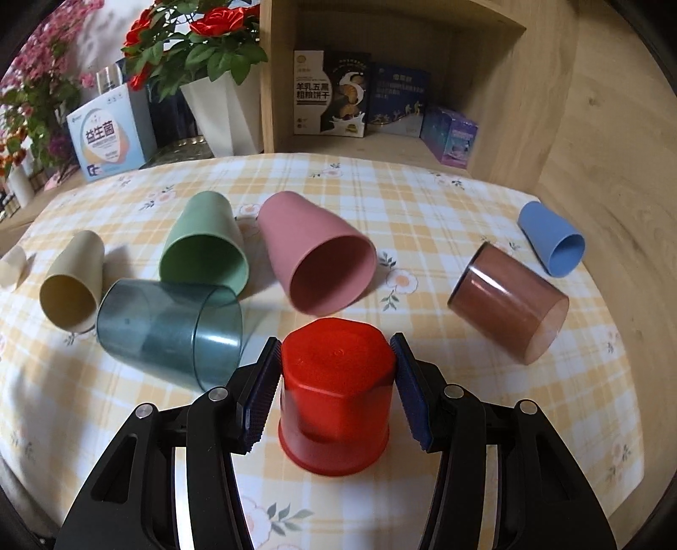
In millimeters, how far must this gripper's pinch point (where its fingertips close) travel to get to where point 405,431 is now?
79

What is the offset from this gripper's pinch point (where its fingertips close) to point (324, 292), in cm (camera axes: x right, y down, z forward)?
(-0.9, -2.7, 8.7)

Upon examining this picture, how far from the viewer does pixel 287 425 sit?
10.7 cm

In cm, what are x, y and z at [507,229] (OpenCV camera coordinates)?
(25.7, -7.7, 32.1)

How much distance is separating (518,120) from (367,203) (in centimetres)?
35.2

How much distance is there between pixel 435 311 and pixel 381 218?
136mm

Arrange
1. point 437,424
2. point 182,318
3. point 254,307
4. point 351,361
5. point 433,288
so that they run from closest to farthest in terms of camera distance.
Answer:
point 437,424
point 351,361
point 182,318
point 254,307
point 433,288

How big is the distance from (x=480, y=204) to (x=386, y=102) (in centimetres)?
40.9

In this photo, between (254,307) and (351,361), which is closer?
(351,361)

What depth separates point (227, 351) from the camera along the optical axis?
17.0 centimetres

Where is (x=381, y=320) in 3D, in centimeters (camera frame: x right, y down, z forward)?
(3.8, 3.1, 20.7)

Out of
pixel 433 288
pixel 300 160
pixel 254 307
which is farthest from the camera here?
pixel 300 160

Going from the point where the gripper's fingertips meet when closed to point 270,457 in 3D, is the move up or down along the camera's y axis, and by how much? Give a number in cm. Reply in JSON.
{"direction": "down", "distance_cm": 7.3}

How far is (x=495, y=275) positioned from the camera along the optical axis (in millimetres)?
172

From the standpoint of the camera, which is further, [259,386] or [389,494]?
[389,494]

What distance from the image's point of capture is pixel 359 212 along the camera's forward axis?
0.308m

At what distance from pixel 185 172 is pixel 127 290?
1.117 feet

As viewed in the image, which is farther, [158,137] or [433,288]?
[158,137]

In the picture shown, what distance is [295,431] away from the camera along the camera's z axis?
4.05 inches

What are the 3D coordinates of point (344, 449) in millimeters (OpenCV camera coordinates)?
(5, 75, 100)

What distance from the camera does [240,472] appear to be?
12.4cm

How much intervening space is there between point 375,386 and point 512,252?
30.0 centimetres

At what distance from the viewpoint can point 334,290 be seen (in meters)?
0.218

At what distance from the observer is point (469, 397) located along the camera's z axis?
0.070 m

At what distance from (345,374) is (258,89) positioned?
1.395 feet

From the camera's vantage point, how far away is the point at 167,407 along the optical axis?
0.471 ft

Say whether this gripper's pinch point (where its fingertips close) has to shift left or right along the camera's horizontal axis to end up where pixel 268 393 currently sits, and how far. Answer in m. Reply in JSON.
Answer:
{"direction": "left", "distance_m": 0.026}
